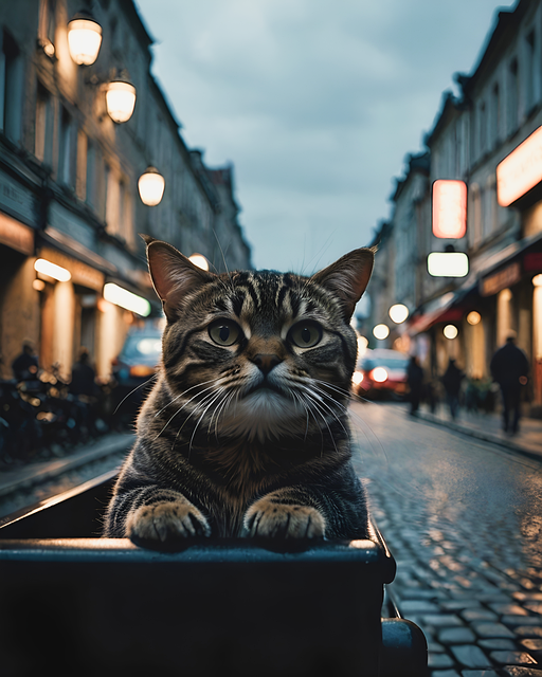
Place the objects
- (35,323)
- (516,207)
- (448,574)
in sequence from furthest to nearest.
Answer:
(516,207) → (35,323) → (448,574)

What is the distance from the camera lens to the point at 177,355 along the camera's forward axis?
1783 mm

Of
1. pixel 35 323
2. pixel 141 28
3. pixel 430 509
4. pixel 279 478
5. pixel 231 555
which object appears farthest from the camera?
pixel 141 28

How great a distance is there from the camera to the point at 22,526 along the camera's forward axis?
148 centimetres

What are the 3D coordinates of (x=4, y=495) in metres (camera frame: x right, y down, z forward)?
(-2.66, 1.57, 6.33)

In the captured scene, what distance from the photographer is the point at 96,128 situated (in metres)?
17.5

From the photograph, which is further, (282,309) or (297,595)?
(282,309)

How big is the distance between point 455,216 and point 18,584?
12646 mm

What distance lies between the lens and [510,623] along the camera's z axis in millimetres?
2998

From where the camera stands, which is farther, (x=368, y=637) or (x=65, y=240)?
(x=65, y=240)

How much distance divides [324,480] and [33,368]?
898 centimetres

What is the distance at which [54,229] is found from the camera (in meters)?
14.5

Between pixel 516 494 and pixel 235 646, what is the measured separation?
0.74 meters

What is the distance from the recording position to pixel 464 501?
167 centimetres

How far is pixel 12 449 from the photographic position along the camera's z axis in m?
8.45

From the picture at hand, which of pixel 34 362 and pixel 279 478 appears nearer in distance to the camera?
pixel 279 478

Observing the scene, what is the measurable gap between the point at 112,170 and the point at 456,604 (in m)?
19.8

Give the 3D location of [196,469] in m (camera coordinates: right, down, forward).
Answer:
(-0.19, 0.33, 1.58)

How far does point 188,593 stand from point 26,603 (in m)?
0.30

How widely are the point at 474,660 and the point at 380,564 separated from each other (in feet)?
6.24

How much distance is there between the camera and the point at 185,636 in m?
1.15

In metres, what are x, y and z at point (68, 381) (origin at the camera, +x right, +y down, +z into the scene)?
(-3.76, 0.80, 11.79)

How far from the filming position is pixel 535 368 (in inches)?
636
